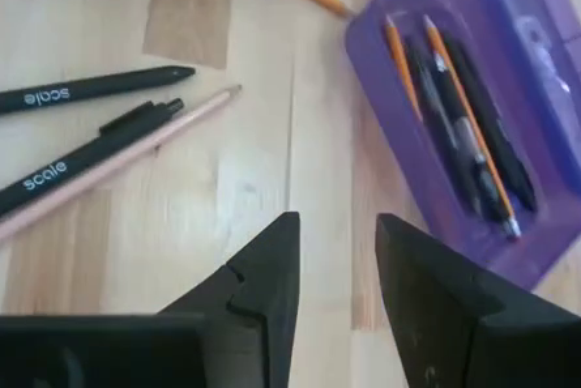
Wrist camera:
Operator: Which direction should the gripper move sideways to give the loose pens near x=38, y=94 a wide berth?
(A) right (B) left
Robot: (A)
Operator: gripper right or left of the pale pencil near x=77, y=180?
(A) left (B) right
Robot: (B)
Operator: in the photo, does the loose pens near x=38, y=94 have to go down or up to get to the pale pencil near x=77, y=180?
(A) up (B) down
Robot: (B)
